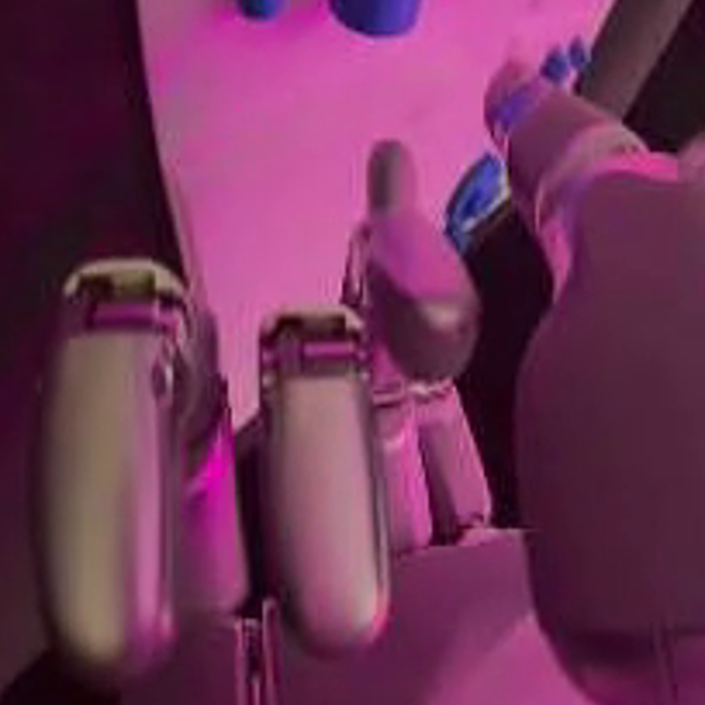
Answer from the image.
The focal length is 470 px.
depth to the point at column 312, row 171 ... 21.6 cm
measured distance the point at column 312, row 171 to the point at column 222, row 236 ... 4.9 cm
larger camera distance the point at column 547, row 60 or the point at column 509, row 29 ... the point at column 547, row 60
